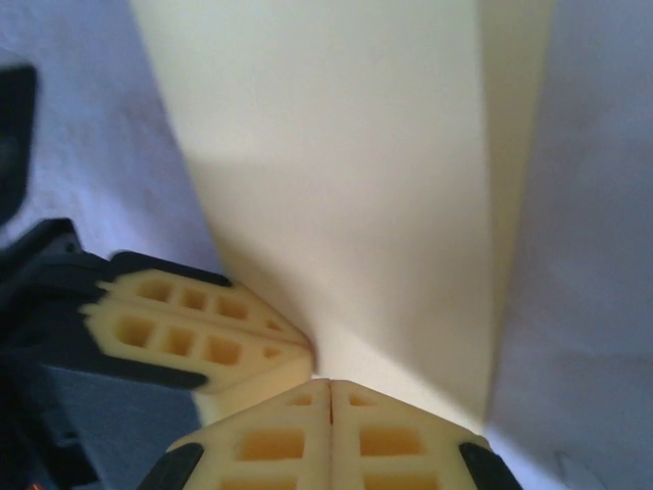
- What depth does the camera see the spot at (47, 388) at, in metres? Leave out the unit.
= 0.096
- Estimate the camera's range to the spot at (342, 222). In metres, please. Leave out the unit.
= 0.103
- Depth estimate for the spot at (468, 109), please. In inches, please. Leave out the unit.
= 3.0
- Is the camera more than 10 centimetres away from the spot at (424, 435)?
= nope
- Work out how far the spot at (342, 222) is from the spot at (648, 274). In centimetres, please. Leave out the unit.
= 6.3
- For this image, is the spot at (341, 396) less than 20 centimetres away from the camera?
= yep
